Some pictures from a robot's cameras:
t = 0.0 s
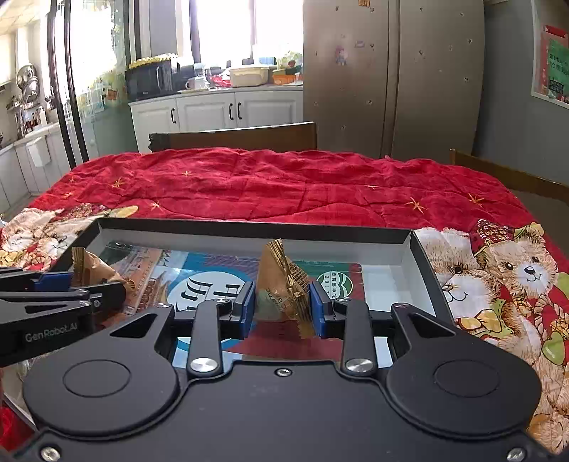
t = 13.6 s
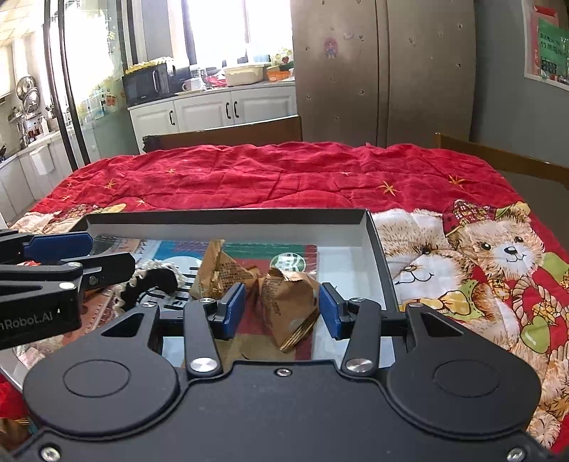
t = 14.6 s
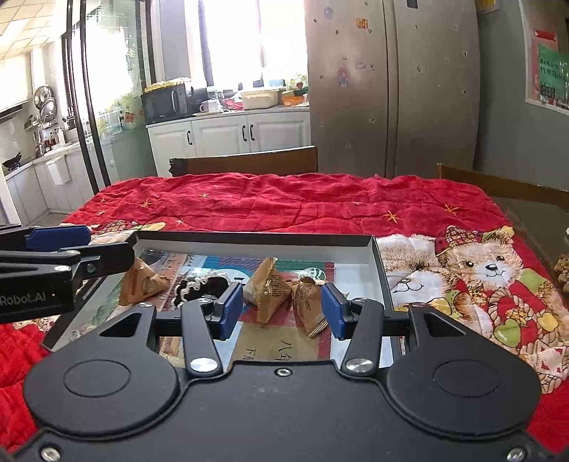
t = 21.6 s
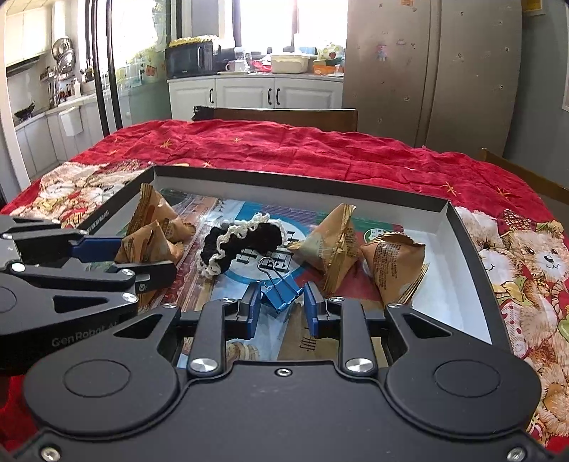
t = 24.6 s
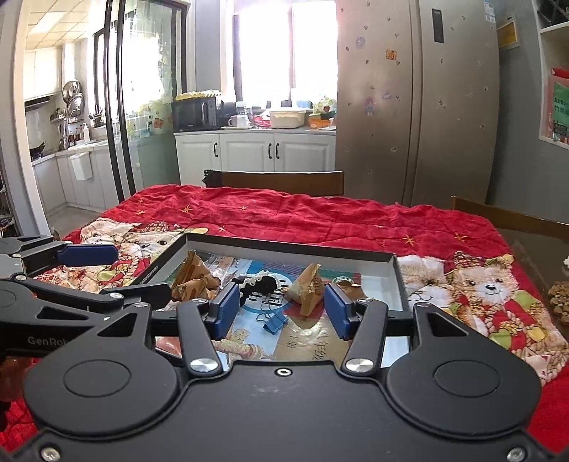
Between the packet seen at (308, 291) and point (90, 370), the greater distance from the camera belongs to the packet seen at (308, 291).
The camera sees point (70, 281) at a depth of 332 millimetres.
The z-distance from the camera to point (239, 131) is 1848 millimetres.
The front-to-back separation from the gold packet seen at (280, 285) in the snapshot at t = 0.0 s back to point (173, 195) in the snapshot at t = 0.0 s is 227 millimetres.
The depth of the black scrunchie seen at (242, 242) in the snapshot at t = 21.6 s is 173 millimetres.
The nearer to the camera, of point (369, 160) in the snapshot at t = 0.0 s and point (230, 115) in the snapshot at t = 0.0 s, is point (369, 160) in the snapshot at t = 0.0 s.
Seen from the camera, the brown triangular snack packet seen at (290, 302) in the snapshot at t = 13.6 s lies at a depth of 155 millimetres.
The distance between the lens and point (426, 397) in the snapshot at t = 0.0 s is 40 millimetres.
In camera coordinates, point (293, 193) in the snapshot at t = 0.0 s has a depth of 342 millimetres.
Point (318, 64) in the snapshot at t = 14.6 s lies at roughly 1117 millimetres from the camera.
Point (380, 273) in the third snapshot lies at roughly 243 millimetres from the camera.
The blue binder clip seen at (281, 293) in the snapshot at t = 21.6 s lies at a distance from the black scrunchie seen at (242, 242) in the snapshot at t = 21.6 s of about 43 millimetres.
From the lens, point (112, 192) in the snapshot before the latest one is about 304 millimetres away.
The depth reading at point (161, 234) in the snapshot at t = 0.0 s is 239 millimetres.
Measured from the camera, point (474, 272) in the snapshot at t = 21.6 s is 156 millimetres away.
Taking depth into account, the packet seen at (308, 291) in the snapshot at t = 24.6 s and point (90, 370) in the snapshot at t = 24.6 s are 257 millimetres apart.
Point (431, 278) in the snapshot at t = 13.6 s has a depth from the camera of 197 millimetres.
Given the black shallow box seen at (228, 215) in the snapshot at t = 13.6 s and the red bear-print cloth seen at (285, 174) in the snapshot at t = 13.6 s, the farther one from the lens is the red bear-print cloth.
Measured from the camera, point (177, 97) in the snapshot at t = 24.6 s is 1944 millimetres away.
